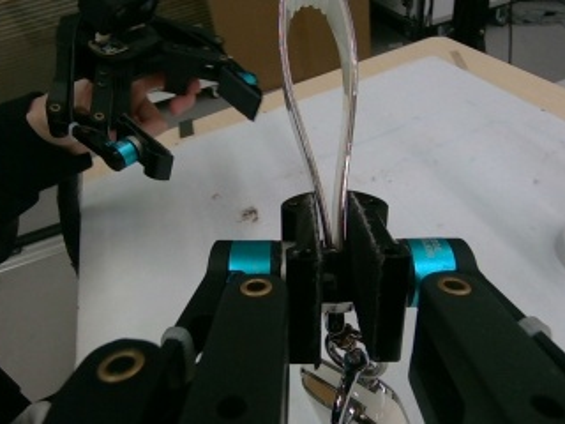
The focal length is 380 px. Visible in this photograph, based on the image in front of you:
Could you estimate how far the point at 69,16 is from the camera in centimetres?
25.2

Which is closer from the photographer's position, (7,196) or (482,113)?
(7,196)

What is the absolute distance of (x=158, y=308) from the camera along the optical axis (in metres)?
0.317

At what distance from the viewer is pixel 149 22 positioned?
0.280m

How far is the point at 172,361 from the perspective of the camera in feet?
0.187

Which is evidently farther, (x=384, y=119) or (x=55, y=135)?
(x=384, y=119)

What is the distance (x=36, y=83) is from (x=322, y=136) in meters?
1.832

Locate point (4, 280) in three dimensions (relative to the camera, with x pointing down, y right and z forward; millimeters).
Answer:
(255, -1040, 1444)

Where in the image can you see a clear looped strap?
(320, 113)

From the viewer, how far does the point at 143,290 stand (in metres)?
0.333

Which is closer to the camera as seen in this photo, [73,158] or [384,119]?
[73,158]

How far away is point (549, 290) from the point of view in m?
0.259

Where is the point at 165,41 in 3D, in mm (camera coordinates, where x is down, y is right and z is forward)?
(-125, -86, 282)

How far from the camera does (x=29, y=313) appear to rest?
4.273ft

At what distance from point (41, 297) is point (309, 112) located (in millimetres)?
1294

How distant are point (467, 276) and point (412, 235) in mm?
255

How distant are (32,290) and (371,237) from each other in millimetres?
1606

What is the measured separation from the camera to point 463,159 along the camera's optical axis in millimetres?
372
